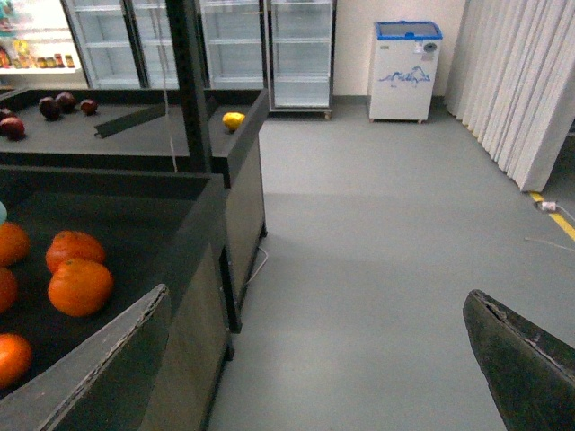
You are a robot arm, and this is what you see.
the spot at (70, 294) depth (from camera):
0.592 m
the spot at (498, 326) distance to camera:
0.085 m
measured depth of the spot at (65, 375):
0.066 m
